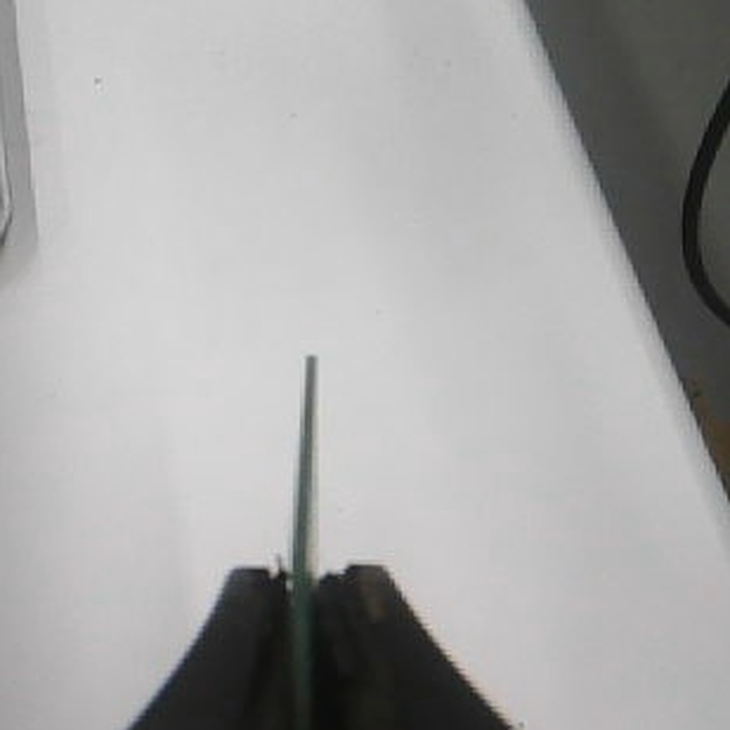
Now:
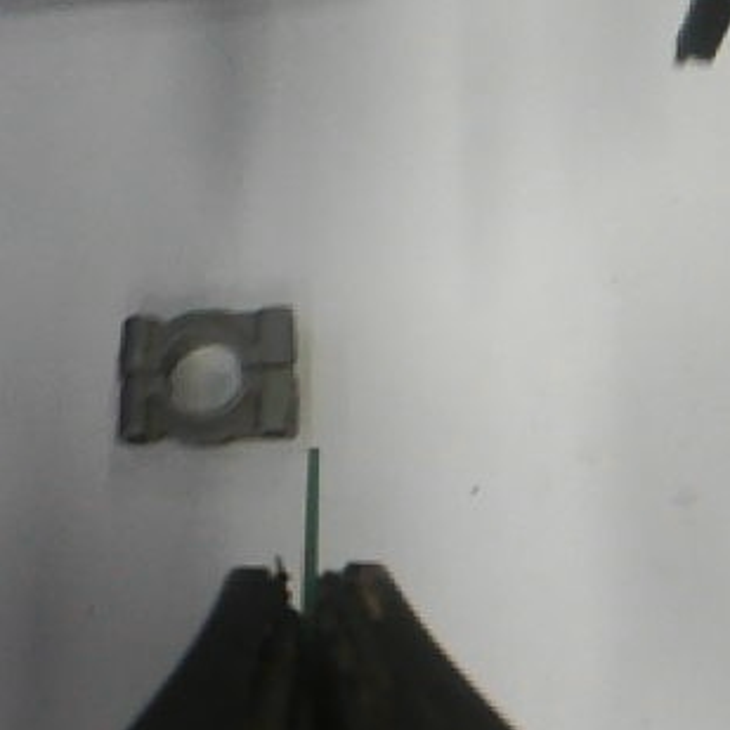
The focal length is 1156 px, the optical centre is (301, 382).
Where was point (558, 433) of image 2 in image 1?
out of view
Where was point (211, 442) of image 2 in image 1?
out of view
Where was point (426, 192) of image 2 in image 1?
[65, 529]
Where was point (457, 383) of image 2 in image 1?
out of view
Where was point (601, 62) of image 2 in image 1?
[236, 363]
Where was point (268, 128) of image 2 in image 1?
out of view
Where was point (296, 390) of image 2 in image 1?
out of view
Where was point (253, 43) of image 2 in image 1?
out of view
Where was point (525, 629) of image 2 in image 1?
out of view
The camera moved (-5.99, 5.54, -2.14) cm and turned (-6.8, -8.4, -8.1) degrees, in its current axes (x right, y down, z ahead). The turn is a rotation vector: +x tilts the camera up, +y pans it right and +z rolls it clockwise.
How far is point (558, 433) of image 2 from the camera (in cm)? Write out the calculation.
Match in image 1: out of view, so can't triangulate
Depth by eye: about 32.8 cm
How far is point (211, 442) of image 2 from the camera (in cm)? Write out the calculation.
Match in image 1: out of view, so can't triangulate
Depth by eye: about 33.6 cm
